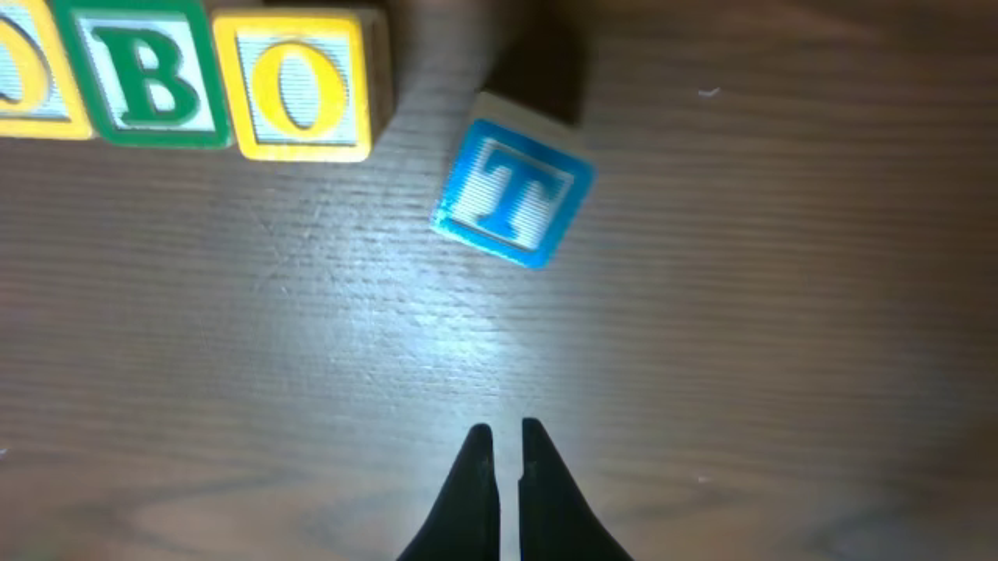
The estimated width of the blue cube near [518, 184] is 31mm.
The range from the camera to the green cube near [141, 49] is 101mm.
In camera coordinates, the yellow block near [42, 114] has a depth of 108mm.
